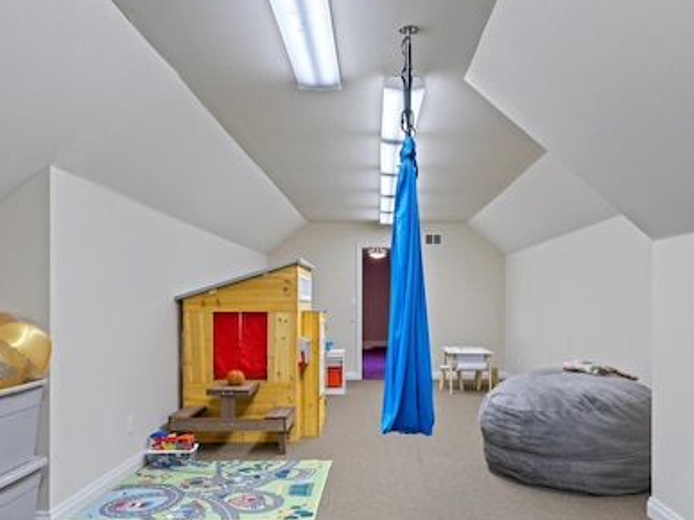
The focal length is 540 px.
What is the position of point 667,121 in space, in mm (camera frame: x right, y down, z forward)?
(1351, -579, 2199)

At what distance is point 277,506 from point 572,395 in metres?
2.10

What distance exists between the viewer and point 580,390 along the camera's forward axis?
3556 mm

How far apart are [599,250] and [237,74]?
3.84 m

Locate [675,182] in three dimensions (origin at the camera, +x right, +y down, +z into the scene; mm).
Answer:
(1583, -372, 2494)

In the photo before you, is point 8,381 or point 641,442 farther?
point 641,442

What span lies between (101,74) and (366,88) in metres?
1.59

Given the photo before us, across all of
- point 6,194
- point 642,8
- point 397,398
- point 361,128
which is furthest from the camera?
point 361,128

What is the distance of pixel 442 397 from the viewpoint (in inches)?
284

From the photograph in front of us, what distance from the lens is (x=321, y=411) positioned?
5.52 metres

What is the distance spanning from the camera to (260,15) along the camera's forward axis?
2.79m

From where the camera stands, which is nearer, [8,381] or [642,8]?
[642,8]

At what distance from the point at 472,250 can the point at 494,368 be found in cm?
208

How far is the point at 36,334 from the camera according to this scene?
9.64 ft

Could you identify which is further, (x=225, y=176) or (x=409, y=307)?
(x=225, y=176)

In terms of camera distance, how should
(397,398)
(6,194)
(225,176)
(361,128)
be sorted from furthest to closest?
(225,176), (361,128), (6,194), (397,398)

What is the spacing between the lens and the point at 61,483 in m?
3.15

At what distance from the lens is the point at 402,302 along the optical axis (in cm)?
261

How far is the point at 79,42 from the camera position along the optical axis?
8.92 ft

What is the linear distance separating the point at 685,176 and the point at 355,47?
186 centimetres

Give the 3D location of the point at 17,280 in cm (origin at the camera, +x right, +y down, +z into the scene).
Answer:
(-181, 13, 315)

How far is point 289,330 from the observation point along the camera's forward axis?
518 centimetres

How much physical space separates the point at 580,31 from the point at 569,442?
254 centimetres
